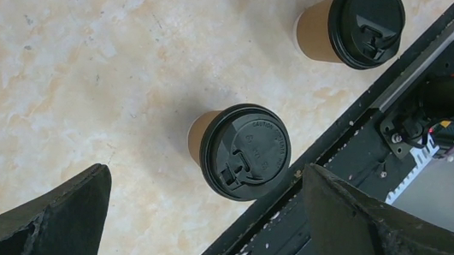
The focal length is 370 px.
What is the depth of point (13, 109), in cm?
34.7
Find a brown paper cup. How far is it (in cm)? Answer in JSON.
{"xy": [311, 31], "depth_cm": 39.8}
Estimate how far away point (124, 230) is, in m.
0.400
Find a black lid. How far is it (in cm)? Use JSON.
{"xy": [245, 139], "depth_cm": 32.7}
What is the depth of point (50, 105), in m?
0.358
